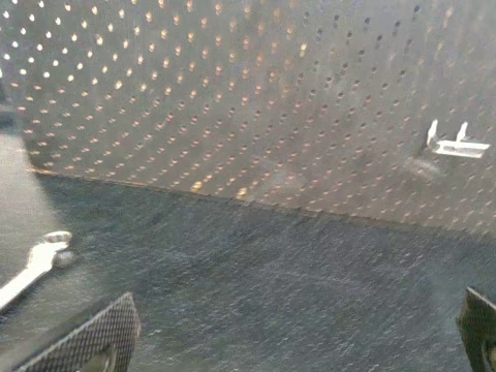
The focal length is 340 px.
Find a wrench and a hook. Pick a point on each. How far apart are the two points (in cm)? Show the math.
Wrench: pixel (19, 279), depth ≈ 27.0 cm
Hook: pixel (454, 145), depth ≈ 31.7 cm
Difference in the image plane ≈ 39.4 cm
Depth difference = 31.7 - 27.0 = 4.7 cm
Straight-line distance = sqrt(difference in the image plane^2 + depth difference^2) = sqrt(39.4^2 + 4.7^2) = 39.7 cm
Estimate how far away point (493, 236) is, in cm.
36.6
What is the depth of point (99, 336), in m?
0.083
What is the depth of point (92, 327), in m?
0.081
